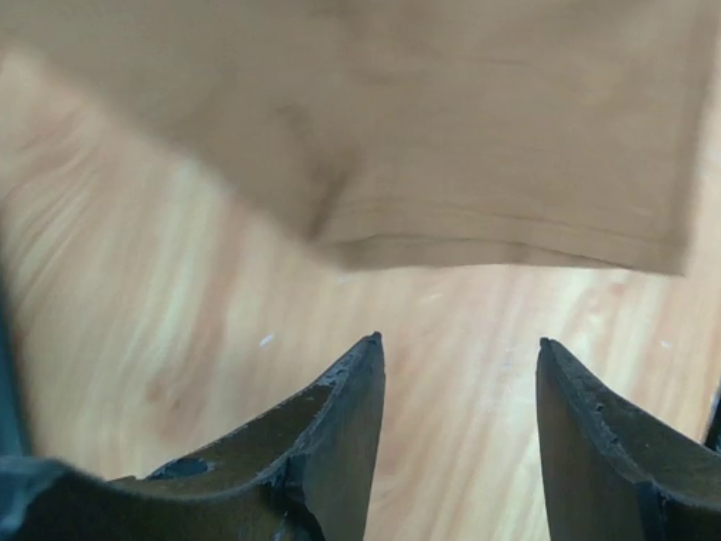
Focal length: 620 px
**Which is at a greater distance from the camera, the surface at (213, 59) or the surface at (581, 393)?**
From the camera's viewpoint, the farther of the surface at (213, 59) and the surface at (581, 393) is the surface at (213, 59).

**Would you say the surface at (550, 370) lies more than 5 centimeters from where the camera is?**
yes

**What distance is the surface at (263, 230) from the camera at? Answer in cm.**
Along the camera's viewing axis, the surface at (263, 230) is 31.0 centimeters out.

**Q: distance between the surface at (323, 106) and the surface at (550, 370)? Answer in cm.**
The segment joining the surface at (323, 106) and the surface at (550, 370) has a length of 21.8 centimeters.

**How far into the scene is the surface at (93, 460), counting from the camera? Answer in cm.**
Seen from the camera, the surface at (93, 460) lies at a depth of 31.5 centimeters.

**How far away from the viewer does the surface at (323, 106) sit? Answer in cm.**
Measured from the camera, the surface at (323, 106) is 30.6 centimeters away.

